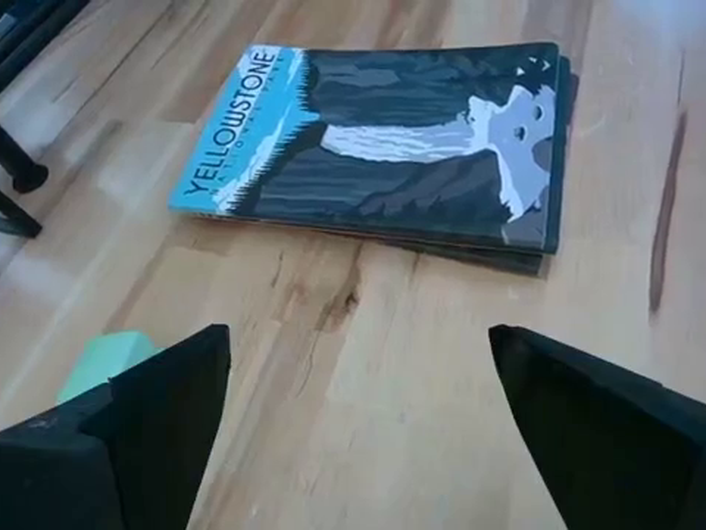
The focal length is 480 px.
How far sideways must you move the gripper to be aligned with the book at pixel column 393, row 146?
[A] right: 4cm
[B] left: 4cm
[A]
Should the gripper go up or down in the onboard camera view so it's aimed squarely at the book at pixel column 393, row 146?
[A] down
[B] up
[B]
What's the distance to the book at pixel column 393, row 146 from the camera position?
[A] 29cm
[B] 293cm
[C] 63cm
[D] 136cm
[A]
